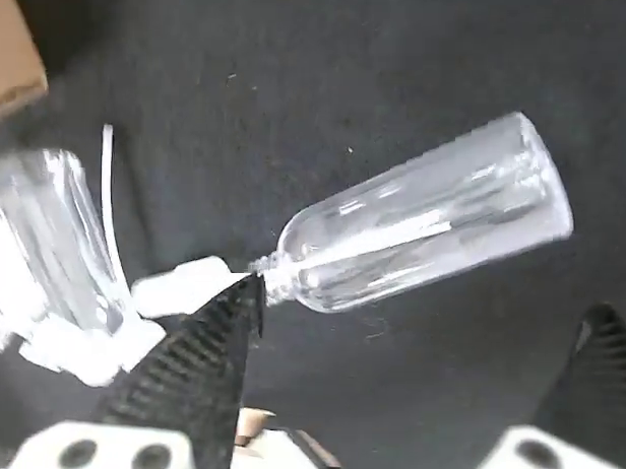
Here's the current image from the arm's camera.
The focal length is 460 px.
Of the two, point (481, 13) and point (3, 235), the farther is point (3, 235).
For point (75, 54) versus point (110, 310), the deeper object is point (110, 310).
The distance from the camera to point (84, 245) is 20 cm.
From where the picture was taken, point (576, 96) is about 15 cm away.
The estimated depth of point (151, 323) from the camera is 22 cm.
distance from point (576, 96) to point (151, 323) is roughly 20 cm
